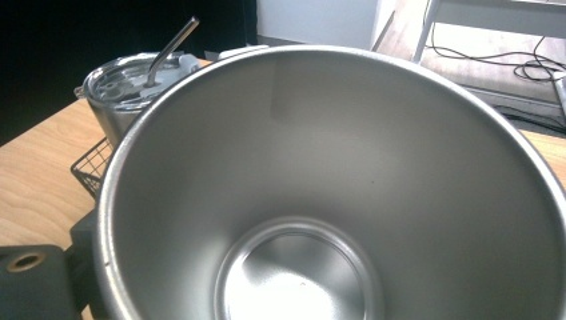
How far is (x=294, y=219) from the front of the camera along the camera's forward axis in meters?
0.163

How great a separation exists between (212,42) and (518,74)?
1845mm

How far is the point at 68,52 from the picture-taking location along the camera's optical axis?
1.094 metres

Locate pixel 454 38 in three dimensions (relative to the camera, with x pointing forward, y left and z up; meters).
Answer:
(2.145, -1.282, 0.907)

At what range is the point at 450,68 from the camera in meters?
1.859

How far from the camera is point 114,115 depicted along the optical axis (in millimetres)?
203

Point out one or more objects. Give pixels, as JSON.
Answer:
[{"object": "steel bowl", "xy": [334, 200]}]

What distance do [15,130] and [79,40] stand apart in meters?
0.404

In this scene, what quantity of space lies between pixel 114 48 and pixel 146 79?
1.279 metres

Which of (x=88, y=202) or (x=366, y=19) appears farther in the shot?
(x=366, y=19)

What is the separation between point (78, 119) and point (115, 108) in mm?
347

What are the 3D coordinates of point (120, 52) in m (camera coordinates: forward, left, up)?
(1.292, 0.725, 0.480)

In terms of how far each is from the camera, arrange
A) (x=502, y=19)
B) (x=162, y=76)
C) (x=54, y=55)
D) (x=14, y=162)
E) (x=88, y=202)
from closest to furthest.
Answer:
(x=162, y=76)
(x=88, y=202)
(x=14, y=162)
(x=54, y=55)
(x=502, y=19)

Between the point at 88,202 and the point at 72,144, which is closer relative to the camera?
the point at 88,202

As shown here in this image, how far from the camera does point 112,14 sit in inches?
47.72

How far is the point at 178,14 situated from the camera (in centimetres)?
139.3

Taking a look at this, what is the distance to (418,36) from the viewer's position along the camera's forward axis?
2.167 meters

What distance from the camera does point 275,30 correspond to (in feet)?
6.565
